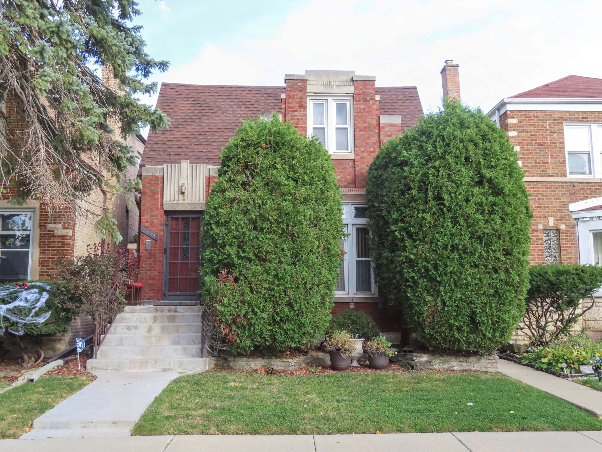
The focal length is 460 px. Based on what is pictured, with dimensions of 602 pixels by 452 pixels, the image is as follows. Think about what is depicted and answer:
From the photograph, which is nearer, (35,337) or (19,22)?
(19,22)

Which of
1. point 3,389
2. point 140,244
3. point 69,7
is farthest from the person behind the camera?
point 140,244

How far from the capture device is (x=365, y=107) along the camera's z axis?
11.1 m

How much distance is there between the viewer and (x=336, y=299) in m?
10.4

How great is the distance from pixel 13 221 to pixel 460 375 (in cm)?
958

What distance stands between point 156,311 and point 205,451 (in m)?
5.30

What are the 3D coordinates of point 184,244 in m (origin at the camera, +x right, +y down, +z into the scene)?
(-2.78, 0.44, 10.87)

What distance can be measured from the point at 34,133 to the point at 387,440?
7.37m

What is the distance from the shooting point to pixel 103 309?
27.0 ft

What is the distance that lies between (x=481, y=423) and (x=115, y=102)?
322 inches

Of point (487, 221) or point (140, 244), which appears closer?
point (487, 221)

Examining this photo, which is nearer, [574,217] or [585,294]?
[585,294]

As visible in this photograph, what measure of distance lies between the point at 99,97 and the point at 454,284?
24.6ft

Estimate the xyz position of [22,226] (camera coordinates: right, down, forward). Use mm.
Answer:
(-6100, 16, 10000)

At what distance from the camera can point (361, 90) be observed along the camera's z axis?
1114cm

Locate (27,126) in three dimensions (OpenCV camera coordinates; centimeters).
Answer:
(-543, -197, 907)

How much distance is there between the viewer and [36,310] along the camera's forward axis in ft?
26.6

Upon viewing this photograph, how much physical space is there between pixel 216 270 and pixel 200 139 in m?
6.22

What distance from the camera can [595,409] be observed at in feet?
18.5

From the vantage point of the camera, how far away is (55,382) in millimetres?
6891

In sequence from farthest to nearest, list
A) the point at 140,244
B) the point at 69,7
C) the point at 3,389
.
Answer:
the point at 140,244 > the point at 69,7 > the point at 3,389

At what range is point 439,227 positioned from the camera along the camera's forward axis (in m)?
7.73

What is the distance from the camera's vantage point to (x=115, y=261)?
8719mm
